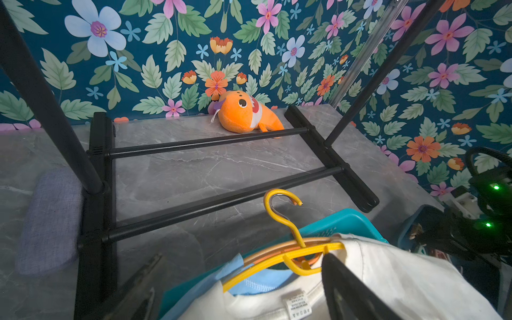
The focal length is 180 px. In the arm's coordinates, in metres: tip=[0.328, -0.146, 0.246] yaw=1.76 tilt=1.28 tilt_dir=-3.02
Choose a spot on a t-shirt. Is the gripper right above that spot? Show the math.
T-shirt: pixel (420, 286)
Going straight down, the gripper lands at: (223, 299)
Gap right in the picture ~ 0.241 m
Gap up in the picture ~ 0.025 m
Picture right, in the arm's axes = (cos(yaw), sin(yaw)) = (cos(1.76), sin(1.76)) = (-0.188, 0.982)
Picture up, in the arm's axes = (-sin(yaw), cos(yaw)) = (-0.982, -0.188)
Move = gap right * picture right + gap up * picture up = 0.241 * (-0.188, 0.982) + 0.025 * (-0.982, -0.188) = (-0.070, 0.232) m
New position = tip + move = (0.328, -0.146) + (-0.070, 0.232) = (0.258, 0.086) m
Distance to move = sqrt((-0.070)**2 + 0.232**2) = 0.242 m
Lined up (within 0.02 m)? 0.242 >= 0.02, so no
